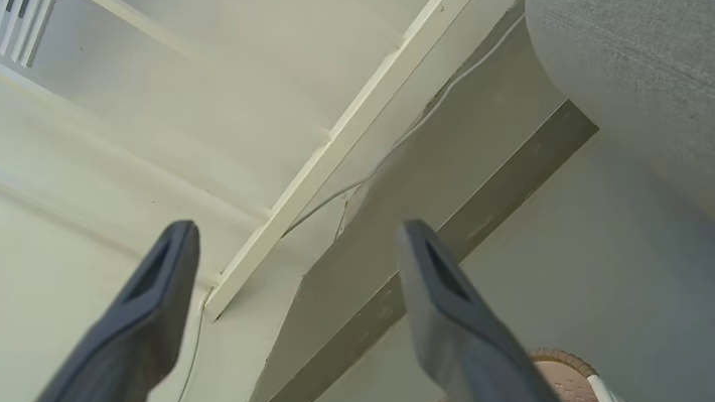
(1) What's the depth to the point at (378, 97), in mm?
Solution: Approximately 801 millimeters.
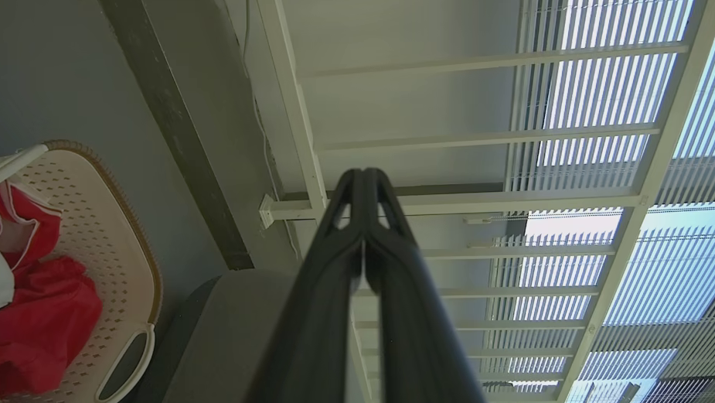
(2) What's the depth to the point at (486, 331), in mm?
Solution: Approximately 1435 millimeters.
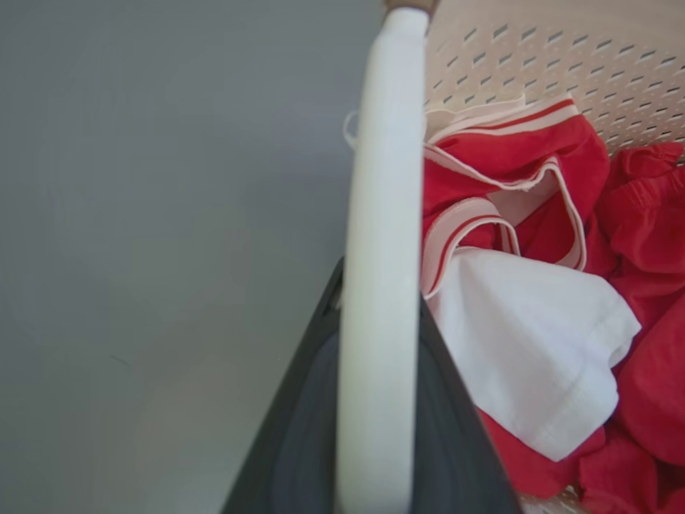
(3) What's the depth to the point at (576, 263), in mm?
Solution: Approximately 159 millimeters.
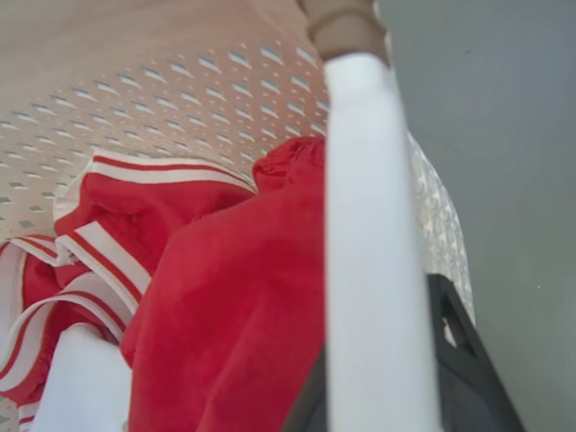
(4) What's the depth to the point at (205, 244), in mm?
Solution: Approximately 151 millimeters.
